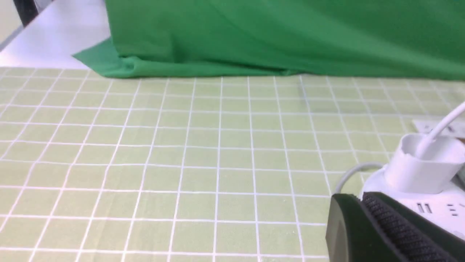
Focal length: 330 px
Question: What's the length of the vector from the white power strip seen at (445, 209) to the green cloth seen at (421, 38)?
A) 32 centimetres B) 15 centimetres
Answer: A) 32 centimetres

